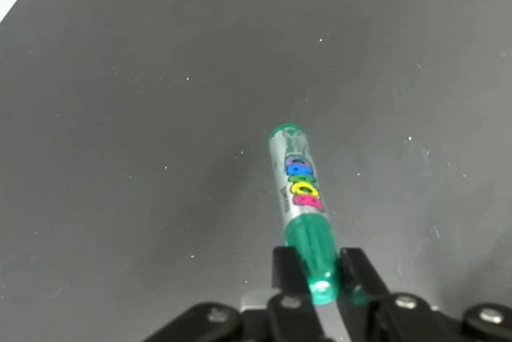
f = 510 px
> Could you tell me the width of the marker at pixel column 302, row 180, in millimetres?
roughly 16mm
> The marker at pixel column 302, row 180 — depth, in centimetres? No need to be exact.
roughly 20cm
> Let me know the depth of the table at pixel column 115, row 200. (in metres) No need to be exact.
roughly 0.37m
